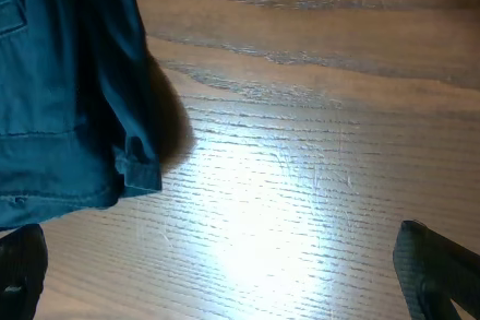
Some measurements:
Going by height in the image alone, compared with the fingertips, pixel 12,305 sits lower.
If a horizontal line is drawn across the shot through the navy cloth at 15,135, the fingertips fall below it.
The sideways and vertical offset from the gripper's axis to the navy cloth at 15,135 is 4.6 in left and 0.8 in down.
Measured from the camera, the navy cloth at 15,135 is 8.0 in away.
